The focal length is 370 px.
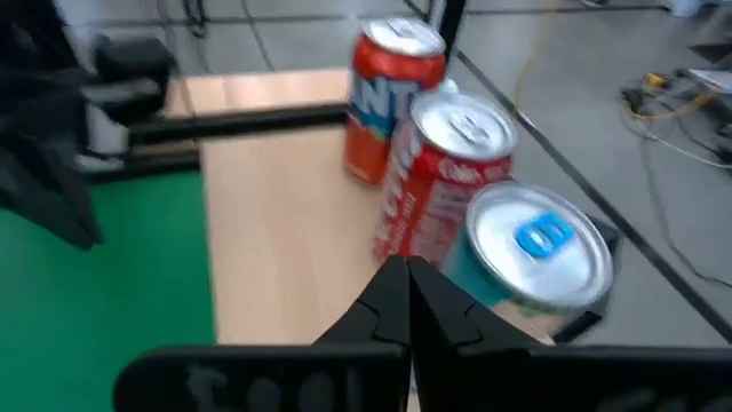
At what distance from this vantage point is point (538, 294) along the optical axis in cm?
12.2

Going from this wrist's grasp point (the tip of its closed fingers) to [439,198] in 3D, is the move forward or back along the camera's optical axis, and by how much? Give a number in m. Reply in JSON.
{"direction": "forward", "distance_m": 0.080}

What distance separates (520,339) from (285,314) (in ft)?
0.665

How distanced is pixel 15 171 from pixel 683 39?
4.314m

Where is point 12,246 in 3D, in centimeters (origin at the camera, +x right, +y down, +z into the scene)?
(-28.7, 3.1, 29.4)

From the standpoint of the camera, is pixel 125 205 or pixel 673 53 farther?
pixel 673 53

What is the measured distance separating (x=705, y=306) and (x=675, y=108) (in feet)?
4.840

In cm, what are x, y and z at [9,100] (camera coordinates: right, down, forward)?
(-18.9, -5.6, 19.3)

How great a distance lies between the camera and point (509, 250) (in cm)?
12.9

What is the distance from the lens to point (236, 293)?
24.6 cm

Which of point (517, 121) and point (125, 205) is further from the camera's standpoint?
point (517, 121)

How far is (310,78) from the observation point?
489 mm

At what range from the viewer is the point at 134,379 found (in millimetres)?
34

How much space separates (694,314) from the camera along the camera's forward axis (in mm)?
1356

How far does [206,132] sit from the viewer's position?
0.392m

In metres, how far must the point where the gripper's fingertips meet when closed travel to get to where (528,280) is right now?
0.045

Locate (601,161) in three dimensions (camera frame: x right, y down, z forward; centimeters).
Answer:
(117.6, -23.5, 189.0)

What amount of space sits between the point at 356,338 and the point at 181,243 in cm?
30.3

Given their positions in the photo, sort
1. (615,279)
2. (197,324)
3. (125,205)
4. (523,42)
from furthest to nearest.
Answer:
(523,42) → (615,279) → (125,205) → (197,324)

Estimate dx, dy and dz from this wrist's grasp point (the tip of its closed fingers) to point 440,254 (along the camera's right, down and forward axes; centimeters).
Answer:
(3.1, 1.0, 11.6)

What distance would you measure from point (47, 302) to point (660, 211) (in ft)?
7.001

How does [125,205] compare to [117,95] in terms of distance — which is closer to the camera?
[117,95]

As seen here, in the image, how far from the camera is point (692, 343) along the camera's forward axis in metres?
1.277

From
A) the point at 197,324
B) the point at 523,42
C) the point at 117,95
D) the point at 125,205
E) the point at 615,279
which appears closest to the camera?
the point at 117,95

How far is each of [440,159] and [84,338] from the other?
0.275 m

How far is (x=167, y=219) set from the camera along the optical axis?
330mm

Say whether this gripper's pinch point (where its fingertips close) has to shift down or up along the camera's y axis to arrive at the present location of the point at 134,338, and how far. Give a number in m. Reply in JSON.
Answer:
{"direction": "down", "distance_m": 0.075}
